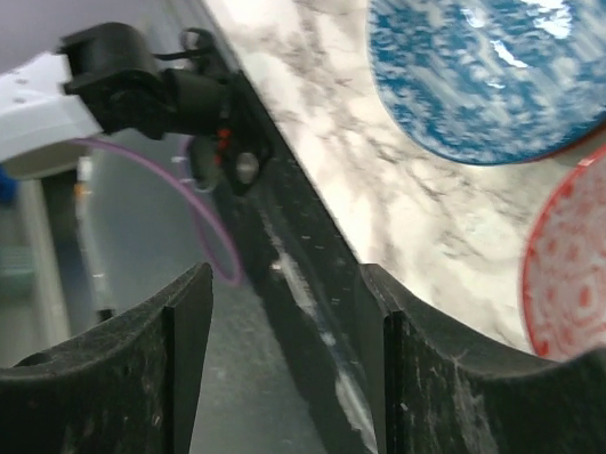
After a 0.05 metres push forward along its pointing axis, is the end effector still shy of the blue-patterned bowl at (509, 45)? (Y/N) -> Y
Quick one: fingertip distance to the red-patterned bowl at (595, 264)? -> The distance from the fingertips to the red-patterned bowl at (595, 264) is 0.120 metres.
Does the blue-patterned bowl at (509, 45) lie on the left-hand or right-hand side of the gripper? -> To line up with the blue-patterned bowl at (509, 45), the gripper must shift right.
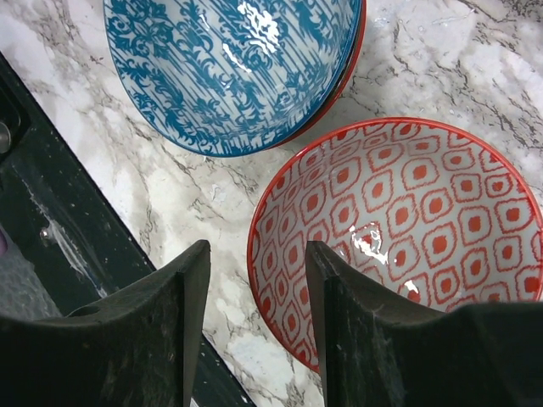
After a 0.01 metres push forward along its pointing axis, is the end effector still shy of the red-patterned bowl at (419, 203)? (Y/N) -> Y
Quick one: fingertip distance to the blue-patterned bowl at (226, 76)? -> The distance from the fingertips to the blue-patterned bowl at (226, 76) is 0.097 metres.
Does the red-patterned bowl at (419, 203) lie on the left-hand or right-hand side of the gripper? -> To line up with the red-patterned bowl at (419, 203), the gripper must shift right.
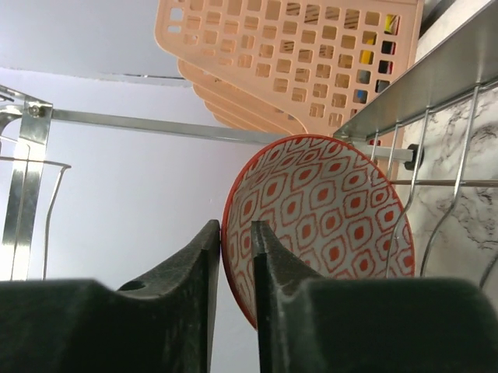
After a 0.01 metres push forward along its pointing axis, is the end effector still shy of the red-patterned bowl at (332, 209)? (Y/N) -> Y
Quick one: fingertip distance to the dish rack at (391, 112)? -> The distance from the fingertips to the dish rack at (391, 112) is 0.109 metres.
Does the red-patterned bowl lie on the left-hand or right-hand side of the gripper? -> To line up with the red-patterned bowl, the gripper must shift right.
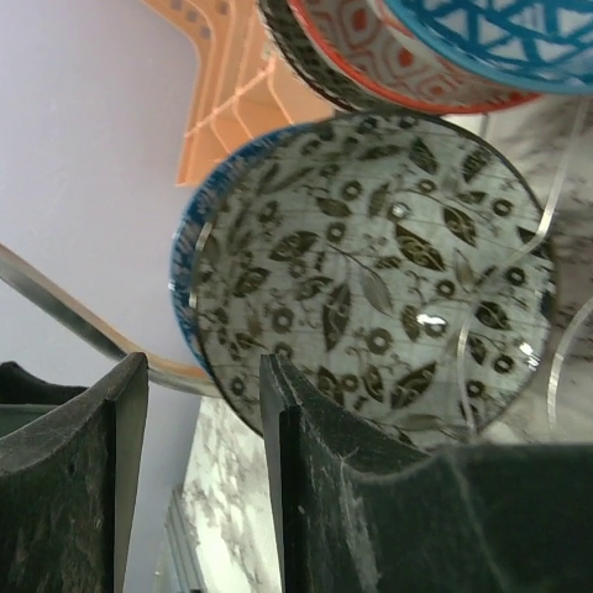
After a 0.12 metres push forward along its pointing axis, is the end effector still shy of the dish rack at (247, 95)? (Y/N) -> Y
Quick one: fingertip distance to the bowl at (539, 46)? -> The distance from the fingertips to the bowl at (539, 46) is 0.139 metres.
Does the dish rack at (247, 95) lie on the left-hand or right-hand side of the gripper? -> To line up with the dish rack at (247, 95), the gripper must shift right.
